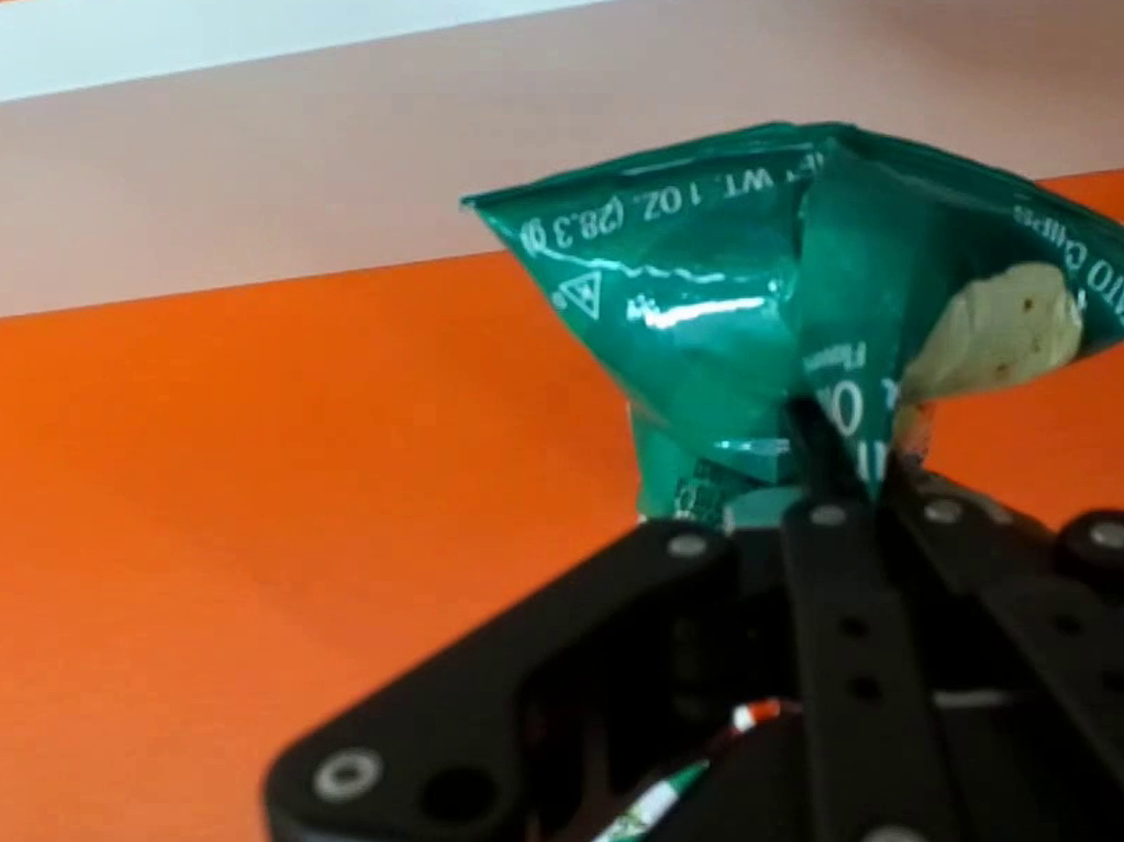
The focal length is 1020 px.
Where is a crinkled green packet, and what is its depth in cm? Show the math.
Location: (775, 261)
Endpoints: (812, 125), (889, 449)
Size in pixels = √((889 - 812)² + (449 - 125)²) = 333 px
True size ≈ 5.0 cm
Depth = focal length · true size / size in pixels = 1020 · 5.0 / 333 = 15.3 cm
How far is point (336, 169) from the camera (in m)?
0.313
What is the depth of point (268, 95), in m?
0.258
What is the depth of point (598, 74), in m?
0.264
